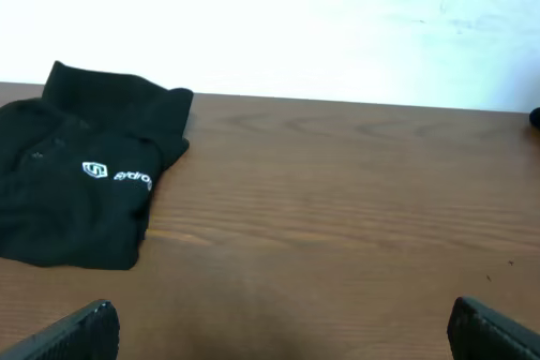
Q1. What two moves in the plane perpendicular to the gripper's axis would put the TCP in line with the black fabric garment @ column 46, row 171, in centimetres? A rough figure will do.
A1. 22 centimetres to the left and 5 centimetres down

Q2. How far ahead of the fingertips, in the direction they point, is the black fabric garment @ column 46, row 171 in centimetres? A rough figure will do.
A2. 23 centimetres

